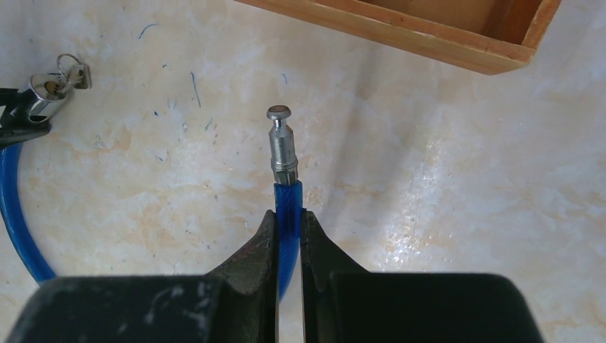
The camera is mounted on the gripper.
> Does the spot at pixel (120, 213) appear closer to the camera than the spot at pixel (283, 238) in this picture? Reply YES or NO.
NO
> Give the depth of the spot at pixel (342, 211) relative to the camera. Roughly is fine. Reply in plain English.
About 21 centimeters.
> What's the as-the-crow-flies distance from the spot at pixel (504, 236) to the spot at pixel (344, 171)? Roughly is fine. Reply in plain English.
Somewhere around 11 centimeters.
> What depth would a depth sensor at the camera report for the spot at pixel (404, 167)? Roughly is fine. Reply in plain English.
Close to 19 centimeters.
